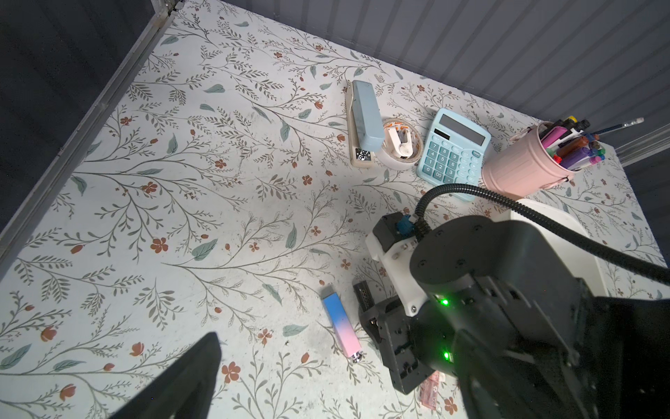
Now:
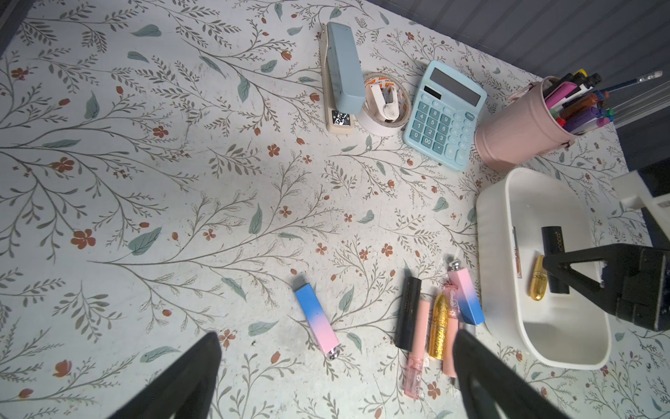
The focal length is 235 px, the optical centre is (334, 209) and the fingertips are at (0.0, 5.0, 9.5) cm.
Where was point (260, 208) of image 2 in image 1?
[295, 227]
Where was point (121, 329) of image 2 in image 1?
[182, 321]
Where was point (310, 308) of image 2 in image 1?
[336, 316]
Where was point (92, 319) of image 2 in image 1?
[161, 310]
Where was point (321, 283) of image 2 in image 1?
[345, 294]
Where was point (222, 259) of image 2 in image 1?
[263, 268]
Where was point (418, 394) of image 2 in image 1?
[435, 406]
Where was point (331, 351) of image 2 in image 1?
[354, 355]
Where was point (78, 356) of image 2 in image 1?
[149, 340]
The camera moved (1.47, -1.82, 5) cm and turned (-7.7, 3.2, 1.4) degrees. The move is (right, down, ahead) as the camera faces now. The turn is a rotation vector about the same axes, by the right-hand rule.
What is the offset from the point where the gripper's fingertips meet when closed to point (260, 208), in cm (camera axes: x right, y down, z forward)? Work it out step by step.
In image 1: (295, 227)
Lens distortion: small
Corrected for the turn = (295, 227) rotated by (7.7, -3.2, -1.4) degrees = (281, 197)
Shift in x = 281 − 260 = 21 px
Pixels from centre = 281 − 334 = -53 px
Depth = (focal length × move right − pixels from centre × move ahead) ÷ shift = (235 × 1.47 − (-53) × 5) ÷ 21 = (345.45 − (-265)) ÷ 21 = 610.45 ÷ 21 = 29.1 cm
Right of the camera = (x − centre x) × depth ÷ focal length = (260 − 334) × 29.1 ÷ 235 = -9.2 cm
Down from the camera = (y − centre y) × depth ÷ focal length = (208 − 209) × 29.1 ÷ 235 = -0.1 cm
From the fingertips = (right, down, depth) − fingertips = (-9.2, -0.1, 29.1) − (0.0, 5.0, 9.5) = (-9.2, -5.1, 19.6) cm
Between the fingers? no
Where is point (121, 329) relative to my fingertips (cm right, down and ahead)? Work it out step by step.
In image 1: (182, 321)
Lens distortion: small
Corrected for the turn = (182, 321) rotated by (7.7, -3.2, -1.4) degrees = (174, 291)
Shift in x = 174 − 121 = 53 px
Pixels from centre = 174 − 334 = -160 px
Depth = (focal length × move right − pixels from centre × move ahead) ÷ shift = (235 × 1.47 − (-160) × 5) ÷ 53 = (345.45 − (-800)) ÷ 53 = 1145.45 ÷ 53 = 21.6 cm
Right of the camera ≈ -19.7 cm
Down from the camera ≈ 10.3 cm
From the fingertips = (right, down, depth) − fingertips = (-19.7, 10.3, 21.6) − (0.0, 5.0, 9.5) = (-19.7, 5.3, 12.1) cm
Between the fingers? no
